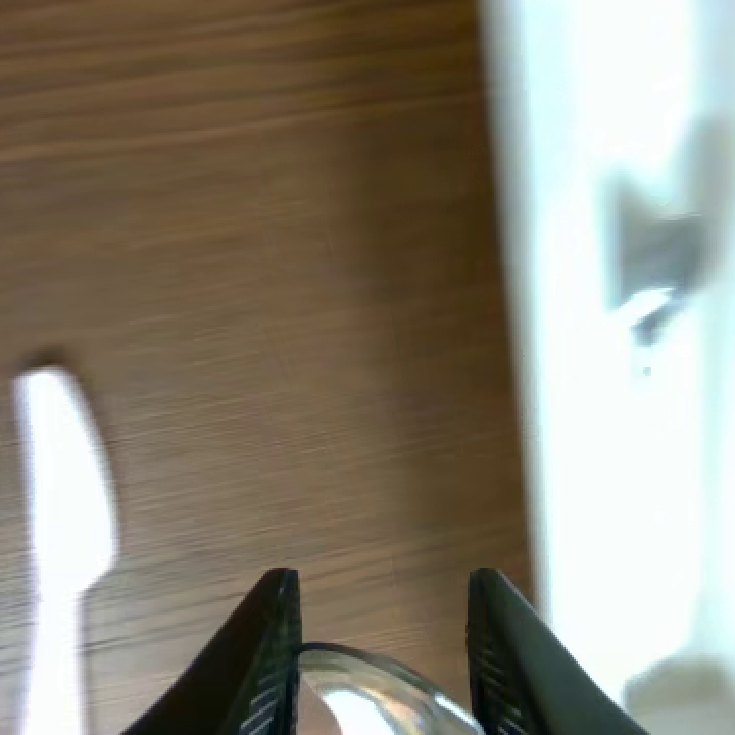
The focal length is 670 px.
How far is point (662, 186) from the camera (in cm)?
18.9
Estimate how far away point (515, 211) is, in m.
0.188
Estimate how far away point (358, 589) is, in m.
0.235
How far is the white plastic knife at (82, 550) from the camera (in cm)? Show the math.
True size ~ 2.6 cm
Edge pixels: (34, 551), (116, 550)
Size in pixels = sqrt((116 - 34)**2 + (551 - 550)**2) = 82 px
Distance from the camera = focal length * true size / size in pixels = 670 * 2.6 / 82 = 21.2 cm
